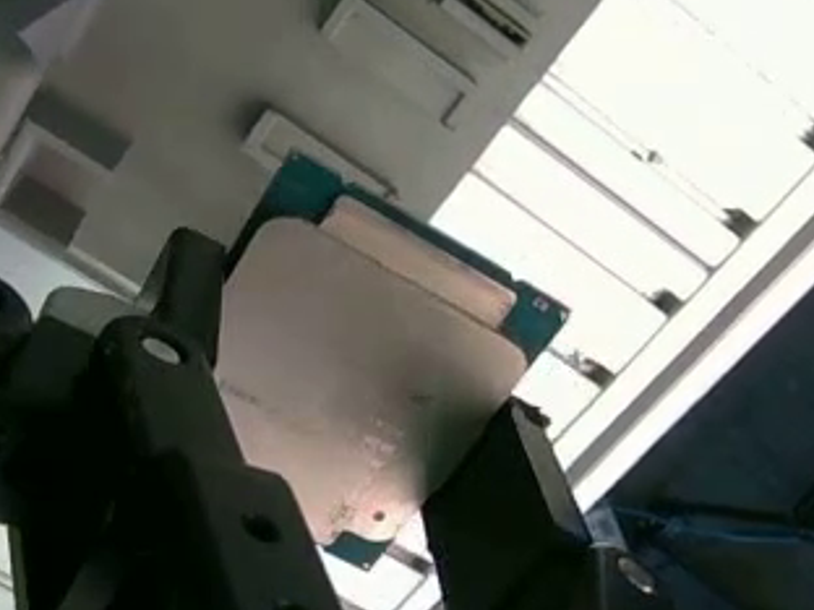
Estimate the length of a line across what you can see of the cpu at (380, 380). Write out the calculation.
Actual span ≈ 4.3 cm
Edges: (227, 266), (467, 446)
Apparent span = √((467 - 227)² + (446 - 266)²) = 300 px
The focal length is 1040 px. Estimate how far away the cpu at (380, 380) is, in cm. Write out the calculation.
Depth = focal length × actual span / apparent span = 1040 × 4.3 / 300 = 14.9 cm
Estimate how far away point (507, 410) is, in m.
0.144
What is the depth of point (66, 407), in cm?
10.5
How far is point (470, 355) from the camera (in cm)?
14.0
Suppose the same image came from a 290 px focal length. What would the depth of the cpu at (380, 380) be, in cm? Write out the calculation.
Depth = focal length × actual span / apparent span = 290 × 4.3 / 300 = 4.2 cm
